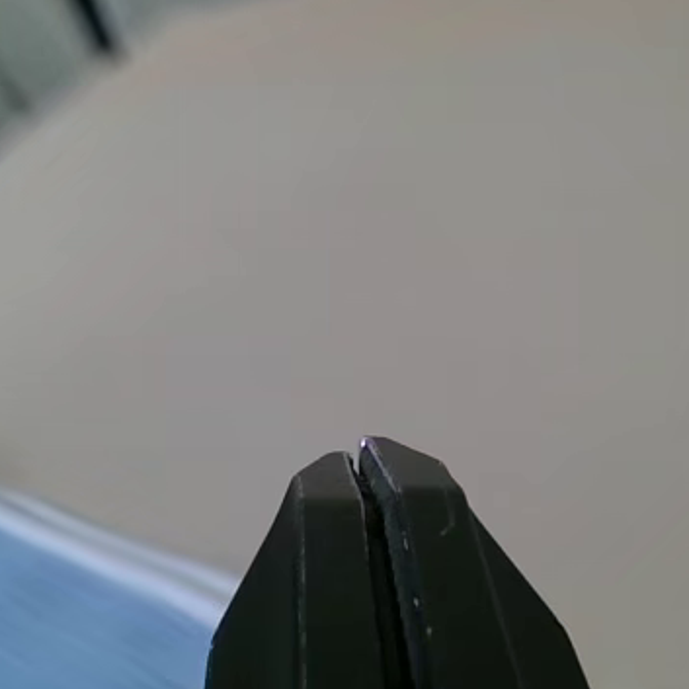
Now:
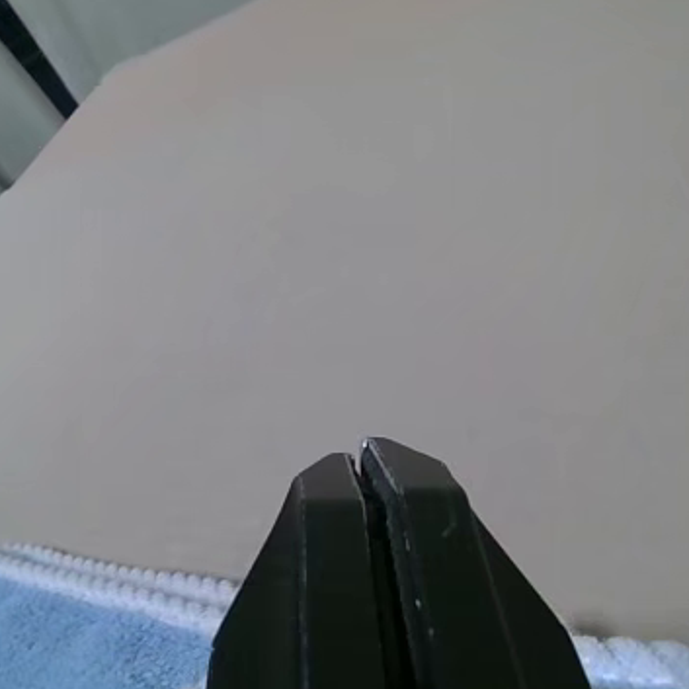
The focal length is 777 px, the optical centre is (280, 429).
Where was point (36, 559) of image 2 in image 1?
[43, 517]
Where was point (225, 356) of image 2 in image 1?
[277, 343]
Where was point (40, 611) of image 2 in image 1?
[46, 577]
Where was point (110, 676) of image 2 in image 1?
[124, 664]
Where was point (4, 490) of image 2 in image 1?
[11, 435]
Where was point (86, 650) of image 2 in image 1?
[98, 631]
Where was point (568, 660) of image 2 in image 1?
on the gripper
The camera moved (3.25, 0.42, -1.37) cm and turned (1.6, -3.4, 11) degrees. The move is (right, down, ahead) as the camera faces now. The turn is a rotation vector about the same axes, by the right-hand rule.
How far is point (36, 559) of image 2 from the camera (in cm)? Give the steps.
Match in image 1: (43, 517)
Lens distortion: small
With the camera's turn undone = (43, 517) rotated by (-1.6, 3.4, -11) degrees = (114, 576)
Parallax in x = 114 - 36 = 78 px
Pixels from centre = 114 - 280 = -166 px
Depth = (focal length · move right - pixels from centre · move ahead) / parallax = (777 · 3.25 - (-166) · (-1.37)) / 78 = (2525.25 - 227.42) / 78 = 2297.83 / 78 = 29.5 cm
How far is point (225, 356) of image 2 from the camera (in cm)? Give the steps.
Match in image 1: (277, 343)
Lens distortion: small
With the camera's turn undone = (277, 343) rotated by (-1.6, 3.4, -11) degrees = (309, 362)
Parallax in x = 309 - 225 = 84 px
Pixels from centre = 309 - 280 = 29 px
Depth = (focal length · move right - pixels from centre · move ahead) / parallax = (777 · 3.25 - 29 · (-1.37)) / 84 = (2525.25 - (-39.73)) / 84 = 2564.98 / 84 = 30.5 cm
